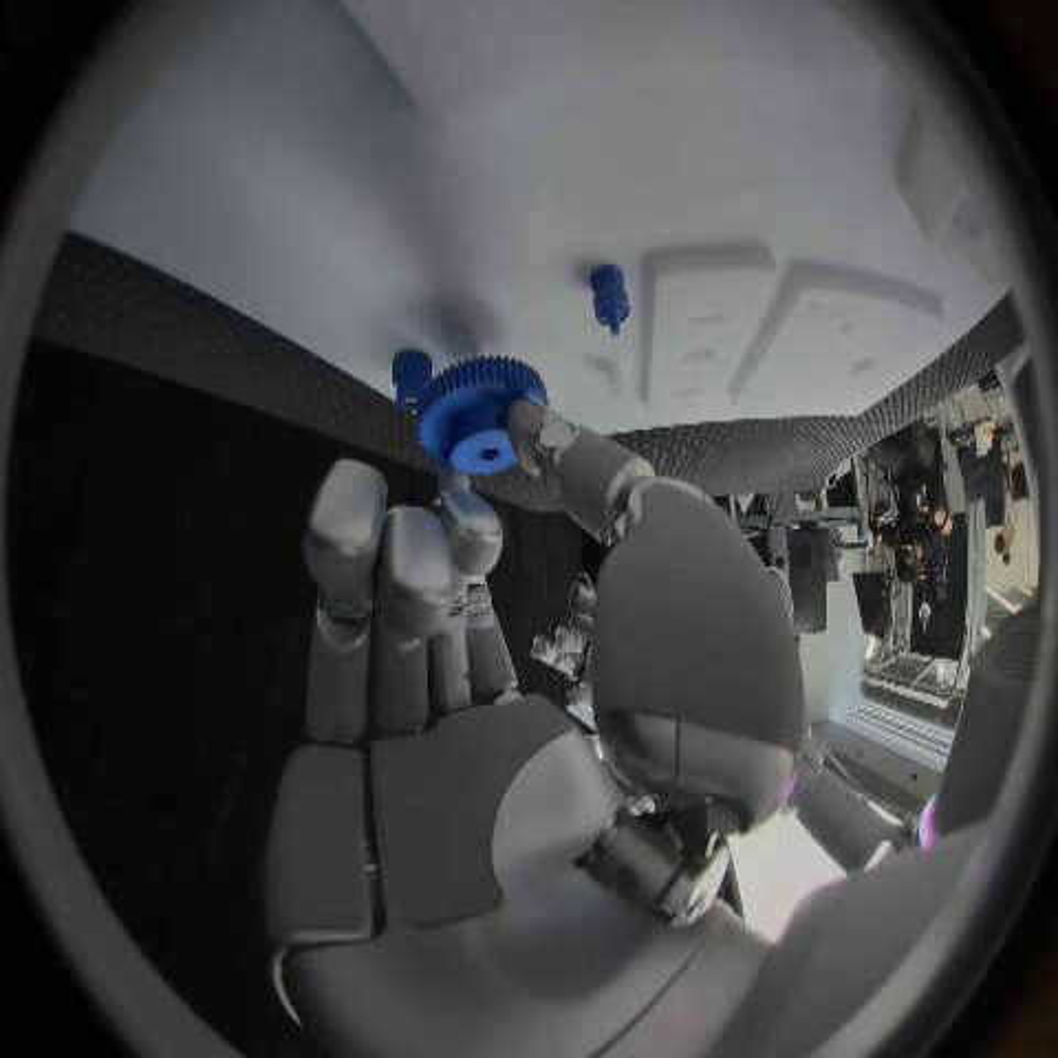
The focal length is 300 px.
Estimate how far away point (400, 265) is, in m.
0.090
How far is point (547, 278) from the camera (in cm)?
10.2
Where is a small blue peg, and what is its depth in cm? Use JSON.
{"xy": [607, 294], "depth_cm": 9.5}
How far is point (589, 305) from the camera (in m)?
0.115
